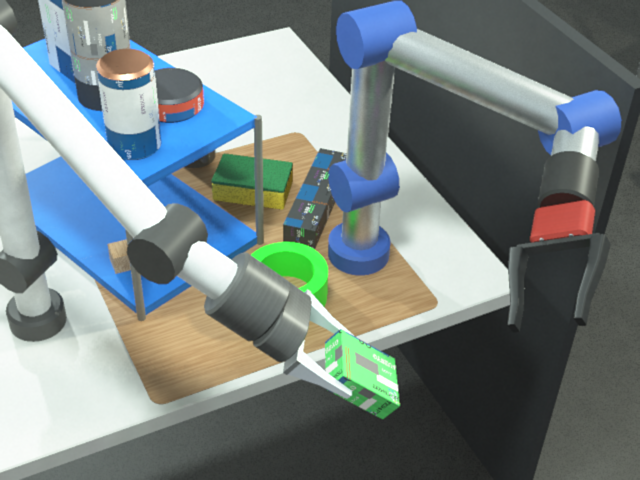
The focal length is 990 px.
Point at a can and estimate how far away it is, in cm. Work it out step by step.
Pixel: (129, 103)
Edge pixels: (123, 49), (136, 159)
Span in the image = √((136 − 123)² + (159 − 49)²) = 111 px
Actual span ≈ 13.1 cm
Depth = focal length × actual span ÷ span in the image = 990 × 13.1 ÷ 111 = 116.8 cm
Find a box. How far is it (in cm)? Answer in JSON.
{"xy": [312, 202], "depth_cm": 145.1}
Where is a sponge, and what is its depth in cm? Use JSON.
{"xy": [241, 181], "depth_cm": 148.1}
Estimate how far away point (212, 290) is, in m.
0.99
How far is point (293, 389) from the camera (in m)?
2.01
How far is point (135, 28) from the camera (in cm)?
305.9
